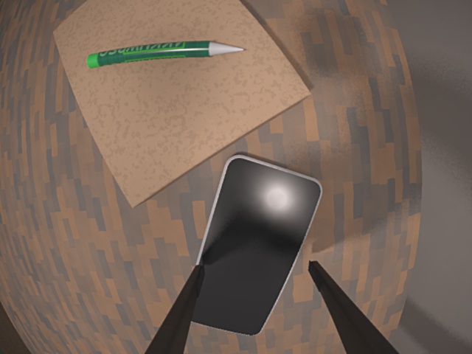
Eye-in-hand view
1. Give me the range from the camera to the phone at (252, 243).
around 0.166 metres
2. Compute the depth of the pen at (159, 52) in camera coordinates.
around 0.118 metres
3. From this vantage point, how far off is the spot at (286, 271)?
around 0.168 metres
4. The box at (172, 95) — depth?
around 0.131 metres
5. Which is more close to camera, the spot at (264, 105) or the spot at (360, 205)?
the spot at (264, 105)
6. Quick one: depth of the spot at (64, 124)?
around 0.166 metres
